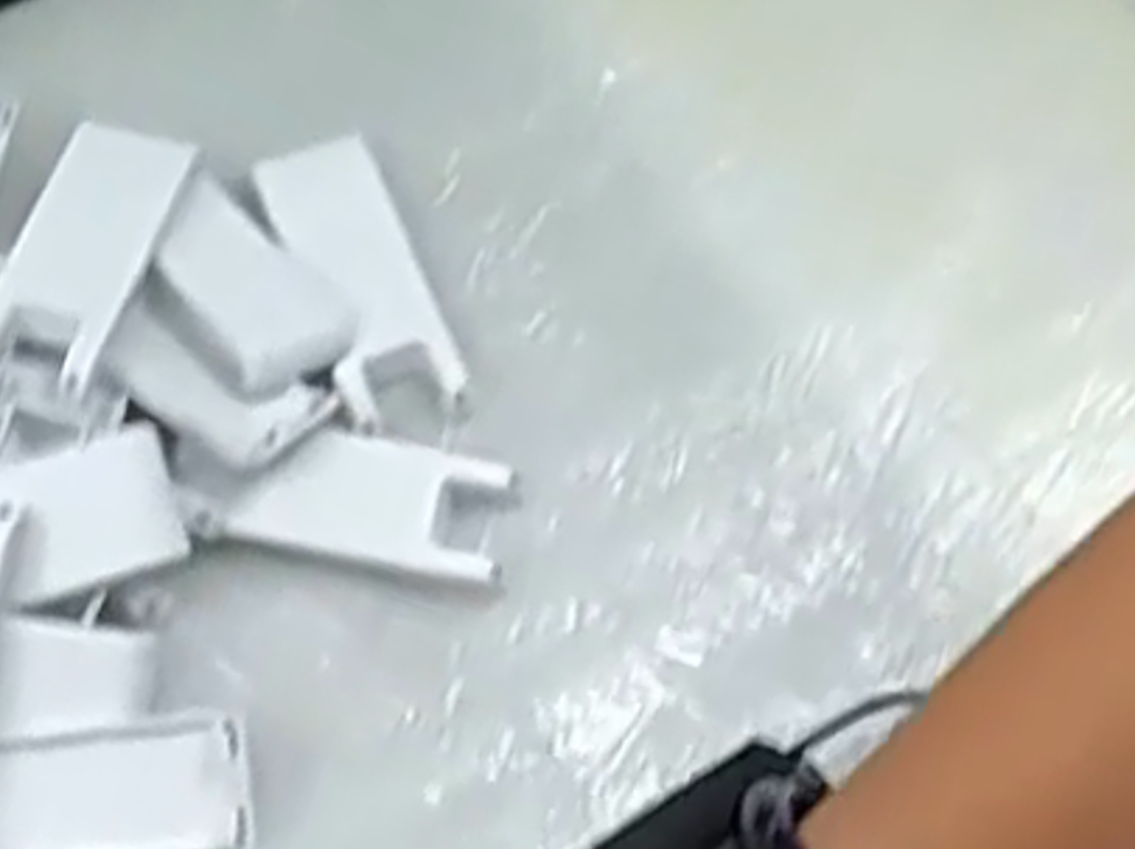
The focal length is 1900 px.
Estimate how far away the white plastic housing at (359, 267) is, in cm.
58.6
